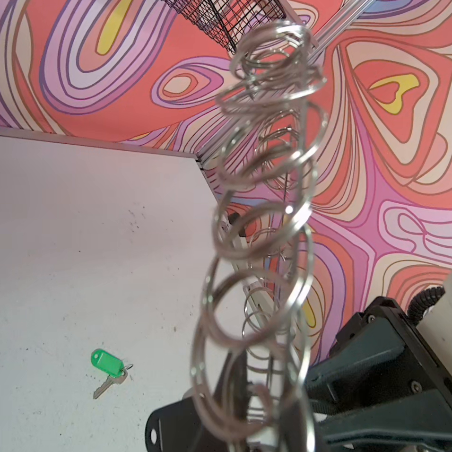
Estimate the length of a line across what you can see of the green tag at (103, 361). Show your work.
True size ~ 4.9 cm
Opposite edges: (91, 354), (122, 372)
Size in pixels = sqrt((122 - 91)**2 + (372 - 354)**2) = 36 px
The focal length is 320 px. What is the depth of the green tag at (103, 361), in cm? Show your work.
Distance = focal length * true size / size in pixels = 320 * 4.9 / 36 = 43.6 cm
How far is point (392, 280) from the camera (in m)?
0.750
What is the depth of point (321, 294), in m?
0.834
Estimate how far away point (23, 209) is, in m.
0.485
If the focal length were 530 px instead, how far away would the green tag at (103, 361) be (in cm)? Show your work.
Distance = focal length * true size / size in pixels = 530 * 4.9 / 36 = 72.1 cm
